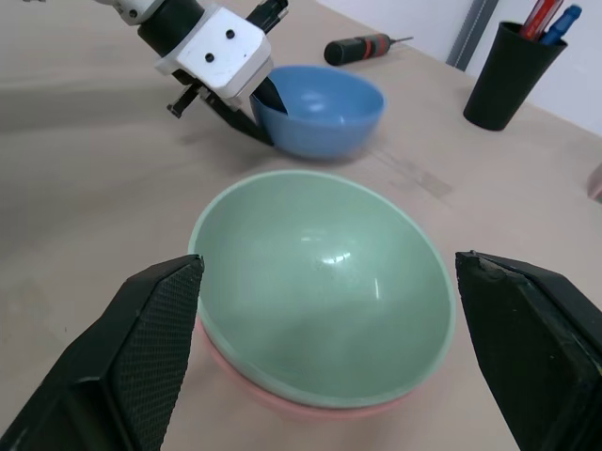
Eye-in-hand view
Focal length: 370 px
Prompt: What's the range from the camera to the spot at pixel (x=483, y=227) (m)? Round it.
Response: Approximately 0.34 m.

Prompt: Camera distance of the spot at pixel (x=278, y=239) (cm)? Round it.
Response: Maybe 25 cm.

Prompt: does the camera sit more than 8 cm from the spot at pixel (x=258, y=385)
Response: Yes.

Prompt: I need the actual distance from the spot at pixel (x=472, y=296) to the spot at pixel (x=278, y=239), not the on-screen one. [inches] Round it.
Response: My estimate is 7 in.

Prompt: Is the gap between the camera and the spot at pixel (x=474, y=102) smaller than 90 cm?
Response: Yes.

